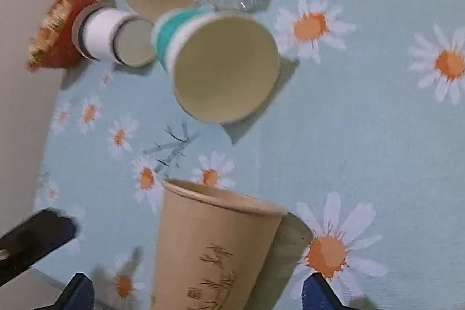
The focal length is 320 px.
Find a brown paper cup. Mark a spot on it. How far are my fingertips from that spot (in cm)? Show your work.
Where the fingertips would meet: pixel (197, 284), depth ≈ 12.9 cm
Brown paper cup: pixel (217, 235), depth ≈ 14.5 cm
Ahead = object depth − fingertip depth = 14.5 − 12.9 = 1.6 cm
Right of the fingertips ≈ 0.9 cm
Down from the fingertips ≈ -1.9 cm
Straight-line distance = √(ahead² + right² + down²) = √(1.6² + 0.9² + (-1.9)²) = 2.6 cm
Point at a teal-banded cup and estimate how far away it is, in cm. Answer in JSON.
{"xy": [222, 61], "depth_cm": 18.0}
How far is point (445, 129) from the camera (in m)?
0.123
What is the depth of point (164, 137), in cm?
27.8
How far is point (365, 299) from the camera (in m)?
0.141
